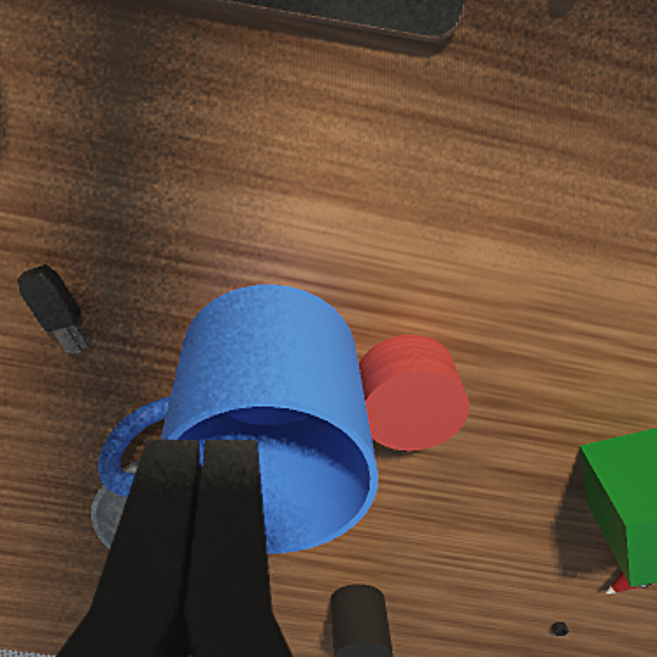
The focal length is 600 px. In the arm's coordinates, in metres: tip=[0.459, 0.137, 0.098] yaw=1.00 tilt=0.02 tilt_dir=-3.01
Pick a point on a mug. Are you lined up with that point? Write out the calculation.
Mug: pixel (272, 368)
Spot straight below the gripper: (251, 137)
Gap right in the image ≈ 0.009 m
Gap up in the image ≈ -0.066 m
Image right, in the arm's axes = (cos(yaw), sin(yaw)) = (cos(1.00), sin(1.00)) = (0.540, 0.841)
Image up, in the arm's axes = (-sin(yaw), cos(yaw)) = (-0.841, 0.540)
Move = gap right * image right + gap up * image up = 0.009 * (0.540, 0.841) + (-0.066) * (-0.841, 0.540) = (0.060, -0.028) m
Target = tip + move = (0.459, 0.137) + (0.060, -0.028) = (0.519, 0.109) m
Length of the move = sqrt(0.060^2 + (-0.028)^2) = 0.066 m
Lined up (within 0.02 m)? 0.066 >= 0.02, so no
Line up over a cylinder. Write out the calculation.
Cylinder: pixel (412, 393)
Spot straight below the gripper: (251, 137)
Gap right in the image ≈ 0.073 m
Gap up in the image ≈ -0.106 m
Image right, in the arm's axes = (cos(yaw), sin(yaw)) = (cos(1.00), sin(1.00)) = (0.540, 0.841)
Image up, in the arm's axes = (-sin(yaw), cos(yaw)) = (-0.841, 0.540)
Move = gap right * image right + gap up * image up = 0.073 * (0.540, 0.841) + (-0.106) * (-0.841, 0.540) = (0.129, 0.004) m
Target = tip + move = (0.459, 0.137) + (0.129, 0.004) = (0.588, 0.141) m
Length of the move = sqrt(0.129^2 + 0.004^2) = 0.129 m
Lined up before the move (within 0.02 m)? 0.129 >= 0.02, so no
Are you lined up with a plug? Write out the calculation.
Plug: pixel (53, 307)
Spot straight below the gripper: (251, 137)
Gap right in the image ≈ -0.090 m
Gap up in the image ≈ -0.073 m
Image right, in the arm's axes = (cos(yaw), sin(yaw)) = (cos(1.00), sin(1.00)) = (0.540, 0.841)
Image up, in the arm's axes = (-sin(yaw), cos(yaw)) = (-0.841, 0.540)
Move = gap right * image right + gap up * image up = -0.090 * (0.540, 0.841) + (-0.073) * (-0.841, 0.540) = (0.013, -0.115) m
Target = tip + move = (0.459, 0.137) + (0.013, -0.115) = (0.472, 0.022) m
Length of the move = sqrt(0.013^2 + (-0.115)^2) = 0.116 m
Lined up (within 0.02 m)? 0.116 >= 0.02, so no
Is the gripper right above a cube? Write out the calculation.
Cube: pixel (654, 501)
Spot straight below the gripper: (251, 137)
Gap right in the image ≈ 0.193 m
Gap up in the image ≈ -0.159 m
Image right, in the arm's axes = (cos(yaw), sin(yaw)) = (cos(1.00), sin(1.00)) = (0.540, 0.841)
Image up, in the arm's axes = (-sin(yaw), cos(yaw)) = (-0.841, 0.540)
Move = gap right * image right + gap up * image up = 0.193 * (0.540, 0.841) + (-0.159) * (-0.841, 0.540) = (0.238, 0.076) m
Target = tip + move = (0.459, 0.137) + (0.238, 0.076) = (0.697, 0.213) m
Length of the move = sqrt(0.238^2 + 0.076^2) = 0.250 m
Lined up (within 0.02 m)? 0.250 >= 0.02, so no
